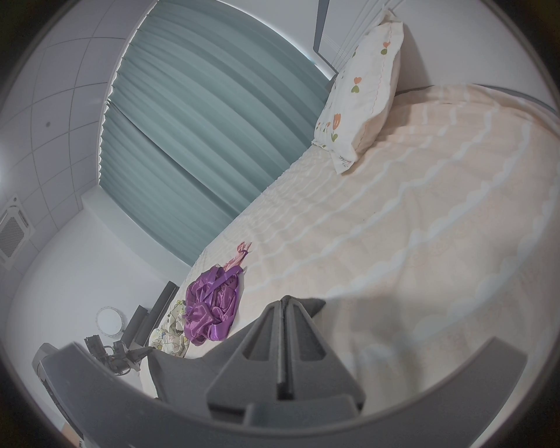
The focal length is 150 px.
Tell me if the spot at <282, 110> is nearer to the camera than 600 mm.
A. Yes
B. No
B
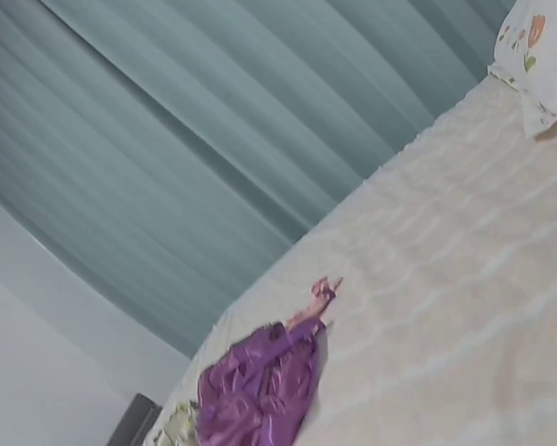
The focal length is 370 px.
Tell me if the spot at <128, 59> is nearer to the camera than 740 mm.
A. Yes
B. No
B
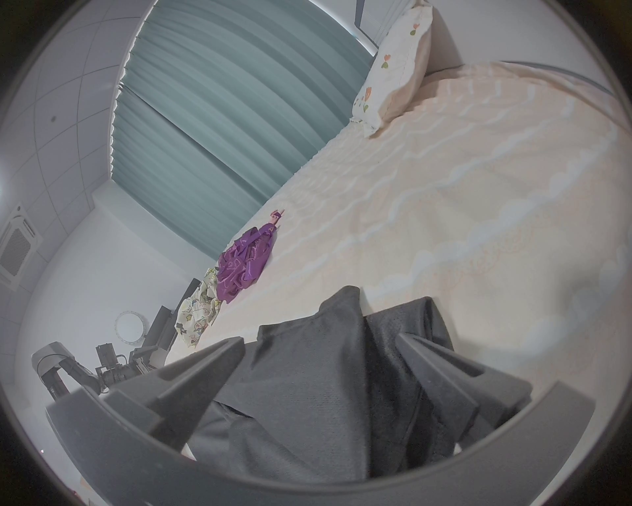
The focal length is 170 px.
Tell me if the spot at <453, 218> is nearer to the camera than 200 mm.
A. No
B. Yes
B
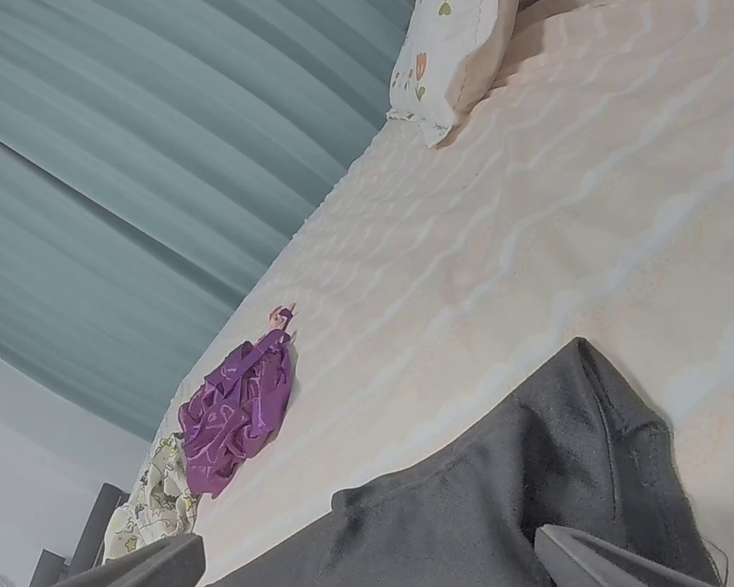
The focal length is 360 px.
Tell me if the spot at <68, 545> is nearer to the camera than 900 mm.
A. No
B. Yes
A
